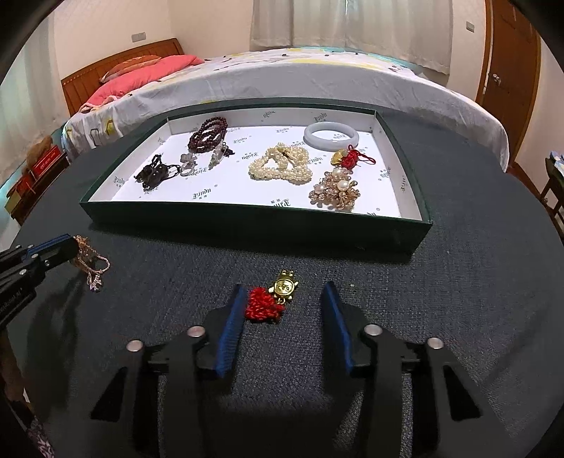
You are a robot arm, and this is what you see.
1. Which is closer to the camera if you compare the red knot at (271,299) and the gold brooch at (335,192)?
the red knot
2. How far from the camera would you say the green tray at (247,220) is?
~13.6 centimeters
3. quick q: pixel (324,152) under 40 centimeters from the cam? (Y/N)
Y
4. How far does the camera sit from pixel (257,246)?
~15.2 centimeters
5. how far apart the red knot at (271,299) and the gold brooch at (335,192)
~9.4 centimeters
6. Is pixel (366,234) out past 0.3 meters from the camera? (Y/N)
N
